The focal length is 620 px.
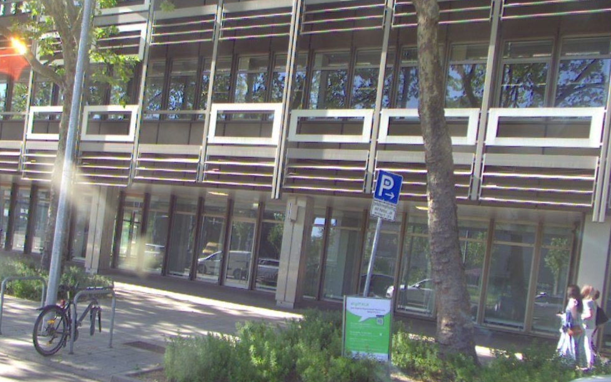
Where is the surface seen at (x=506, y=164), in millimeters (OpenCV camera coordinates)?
(4453, -520, 15003)

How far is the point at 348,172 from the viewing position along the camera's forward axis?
1741cm

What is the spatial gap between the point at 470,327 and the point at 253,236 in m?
14.2

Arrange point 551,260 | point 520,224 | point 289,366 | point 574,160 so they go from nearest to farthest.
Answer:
1. point 289,366
2. point 574,160
3. point 520,224
4. point 551,260

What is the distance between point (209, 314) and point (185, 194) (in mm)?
8166

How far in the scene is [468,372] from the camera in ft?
30.5

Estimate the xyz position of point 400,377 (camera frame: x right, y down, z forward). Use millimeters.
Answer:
(1441, 2755, 9509)

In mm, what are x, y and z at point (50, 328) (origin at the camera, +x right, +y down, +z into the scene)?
(-3429, 1764, 7816)

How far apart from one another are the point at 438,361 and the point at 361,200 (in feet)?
27.3

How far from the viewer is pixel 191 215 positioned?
22.9 m

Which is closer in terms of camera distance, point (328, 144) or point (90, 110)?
point (328, 144)

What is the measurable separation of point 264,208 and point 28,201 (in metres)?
11.6

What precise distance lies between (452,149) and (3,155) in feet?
55.3

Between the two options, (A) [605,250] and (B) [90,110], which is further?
(B) [90,110]

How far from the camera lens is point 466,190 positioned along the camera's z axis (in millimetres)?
16223

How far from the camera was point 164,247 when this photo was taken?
81.2 feet

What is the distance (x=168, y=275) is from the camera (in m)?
22.9

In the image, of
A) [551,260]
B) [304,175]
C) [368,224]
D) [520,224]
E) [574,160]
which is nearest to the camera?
[574,160]

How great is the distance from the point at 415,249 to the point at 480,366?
12670 millimetres

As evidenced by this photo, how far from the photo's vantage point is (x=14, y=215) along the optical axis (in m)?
26.4

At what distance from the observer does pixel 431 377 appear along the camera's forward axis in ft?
31.4

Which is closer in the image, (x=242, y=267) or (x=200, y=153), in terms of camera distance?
(x=200, y=153)

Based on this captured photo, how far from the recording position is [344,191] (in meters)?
16.2
